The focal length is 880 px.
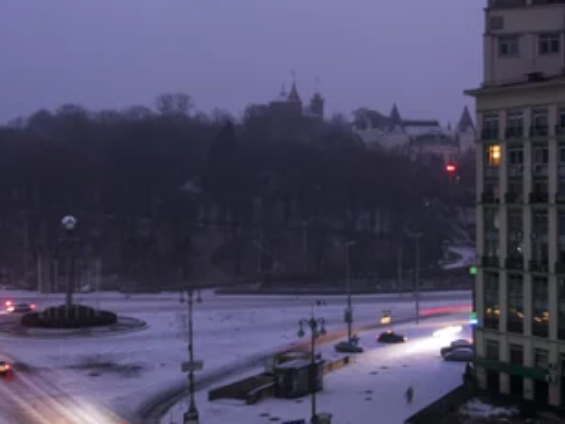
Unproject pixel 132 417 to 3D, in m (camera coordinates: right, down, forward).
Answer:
(-6.89, 9.51, 41.51)

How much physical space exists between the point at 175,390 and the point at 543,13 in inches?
1084

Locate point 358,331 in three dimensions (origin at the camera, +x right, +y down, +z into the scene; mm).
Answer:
(5937, 9235, 68136)

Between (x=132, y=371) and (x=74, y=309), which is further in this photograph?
(x=74, y=309)

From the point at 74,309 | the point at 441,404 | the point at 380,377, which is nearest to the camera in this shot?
the point at 441,404

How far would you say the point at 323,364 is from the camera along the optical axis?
51273 millimetres

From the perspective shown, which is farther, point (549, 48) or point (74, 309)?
point (74, 309)

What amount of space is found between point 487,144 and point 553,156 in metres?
4.37

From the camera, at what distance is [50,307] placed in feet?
243

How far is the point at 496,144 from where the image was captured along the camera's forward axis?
144 ft

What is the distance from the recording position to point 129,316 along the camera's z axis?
7386cm

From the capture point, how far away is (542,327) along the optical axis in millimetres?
41579

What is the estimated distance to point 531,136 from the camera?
41917mm

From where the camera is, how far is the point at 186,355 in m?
57.3

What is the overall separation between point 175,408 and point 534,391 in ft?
57.1

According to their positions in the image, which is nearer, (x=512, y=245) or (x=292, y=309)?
(x=512, y=245)

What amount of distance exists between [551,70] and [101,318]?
131 ft

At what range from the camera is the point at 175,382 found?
49.2 meters

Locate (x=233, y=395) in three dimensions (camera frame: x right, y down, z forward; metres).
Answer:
(-2.44, 9.34, 45.33)

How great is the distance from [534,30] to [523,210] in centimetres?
944

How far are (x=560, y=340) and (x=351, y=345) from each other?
20.1 meters

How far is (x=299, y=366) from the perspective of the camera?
45513 millimetres

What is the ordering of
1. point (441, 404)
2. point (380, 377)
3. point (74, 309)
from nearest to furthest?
point (441, 404), point (380, 377), point (74, 309)
